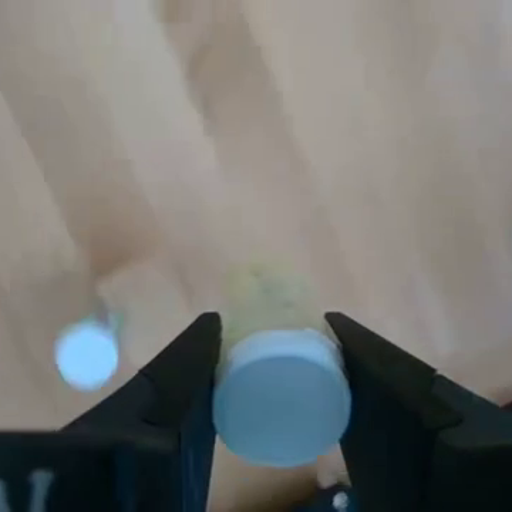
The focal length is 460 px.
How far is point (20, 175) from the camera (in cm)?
24.5
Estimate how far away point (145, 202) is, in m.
0.26
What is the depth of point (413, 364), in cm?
7.6
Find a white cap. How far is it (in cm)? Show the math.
Position in the image: (88, 342)
Edges: (56, 354), (117, 354)
Apparent span = 117 − 56 = 61 px
Physical span ≈ 2.6 cm
Distance from the camera = focal length × physical span ÷ apparent span = 460 × 2.6 ÷ 61 = 19.6 cm
